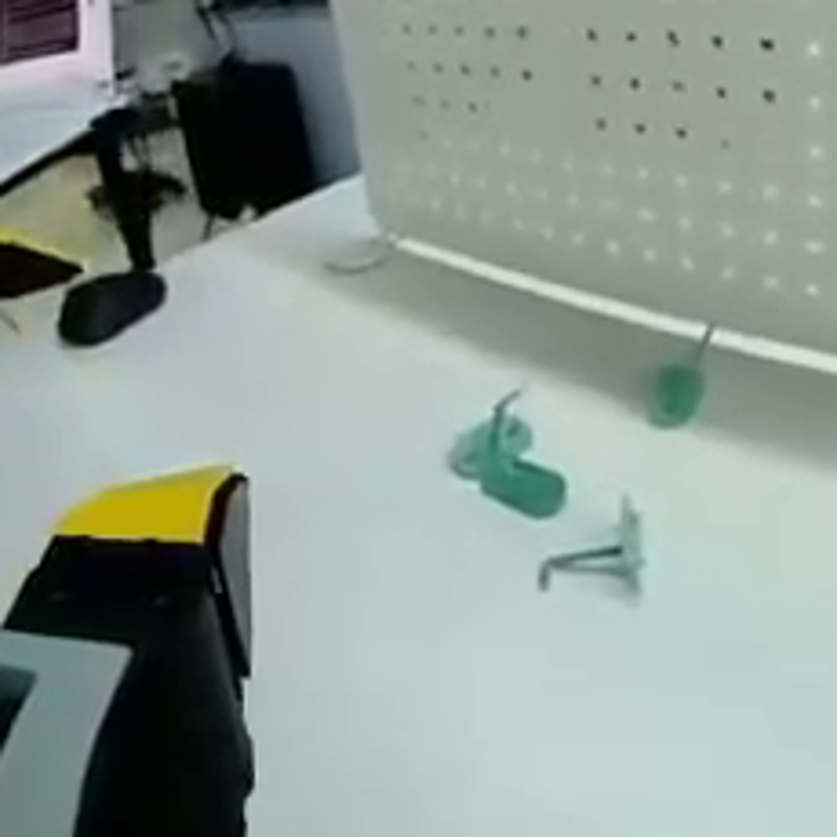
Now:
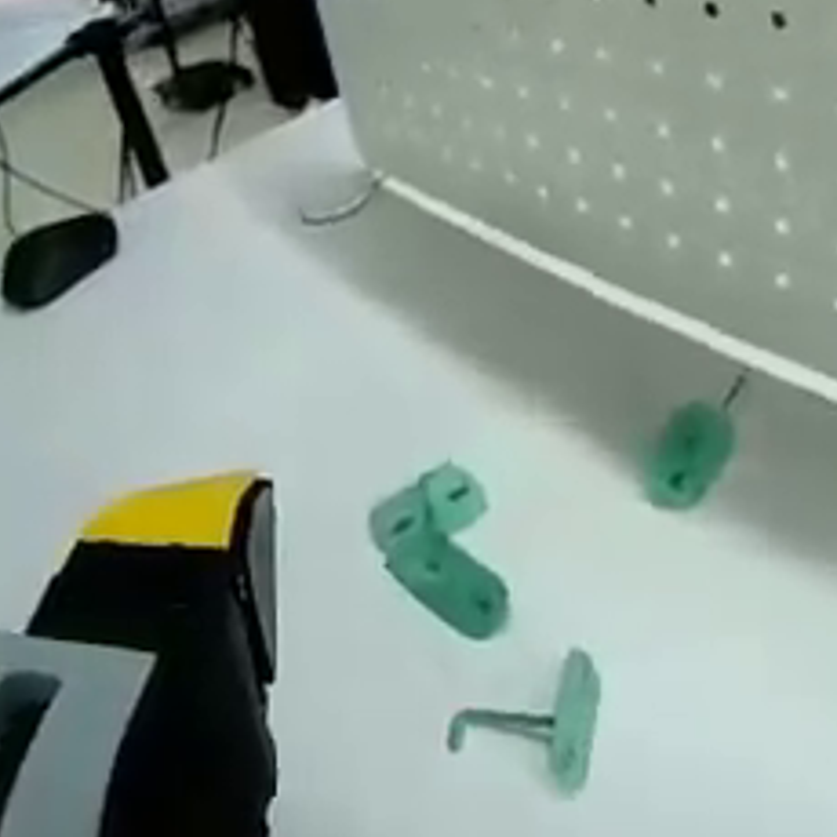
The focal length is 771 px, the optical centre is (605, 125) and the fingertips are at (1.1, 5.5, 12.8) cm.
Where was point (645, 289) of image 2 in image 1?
[629, 296]
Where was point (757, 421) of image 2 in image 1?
[721, 369]
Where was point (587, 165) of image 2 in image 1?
[584, 208]
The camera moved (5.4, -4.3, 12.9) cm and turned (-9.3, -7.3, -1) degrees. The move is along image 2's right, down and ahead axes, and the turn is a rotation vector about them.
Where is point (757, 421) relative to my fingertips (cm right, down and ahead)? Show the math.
In image 1: (721, 369)
Lens distortion: noticeable, but triangulation still works here
Corrected for the turn = (721, 369) rotated by (9.3, 7.3, 1) degrees = (815, 244)
Shift in y = 244 − 421 = -177 px
Pixels from centre = 244 − 125 = 119 px
Depth = (focal length × move down − pixels from centre × move ahead) ÷ shift = (771 × (-4.3) − 119 × 12.9) ÷ (-177) = (-3315.3 − 1535.1) ÷ (-177) = -4850.4 ÷ (-177) = 27.4 cm
Right of the camera ≈ 5.8 cm
Down from the camera ≈ 11.3 cm
From the fingertips = (right, down, depth) − fingertips = (5.8, 11.3, 27.4) − (1.1, 5.5, 12.8) = (4.7, 5.8, 14.6) cm
Would the fingertips close on that exact spot? no
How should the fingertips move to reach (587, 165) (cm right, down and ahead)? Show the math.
In image 1: (584, 208)
Lens distortion: small
Corrected for the turn = (584, 208) rotated by (9.3, 7.3, 1) degrees = (682, 83)
Shift in x = 682 − 587 = 95 px
Pixels from centre = 682 − 605 = 77 px
Depth = (focal length × move right − pixels from centre × move ahead) ÷ shift = (771 × 5.4 − 77 × 12.9) ÷ 95 = (4163.4 − 993.3) ÷ 95 = 3170.1 ÷ 95 = 33.4 cm
Right of the camera = (x − centre x) × depth ÷ focal length = (587 − 605) × 33.4 ÷ 771 = -0.8 cm
Down from the camera = (y − centre y) × depth ÷ focal length = (165 − 125) × 33.4 ÷ 771 = 1.7 cm
From the fingertips = (right, down, depth) − fingertips = (-0.8, 1.7, 33.4) − (1.1, 5.5, 12.8) = (-1.9, -3.8, 20.6) cm
Would the fingertips close on that exact spot? no
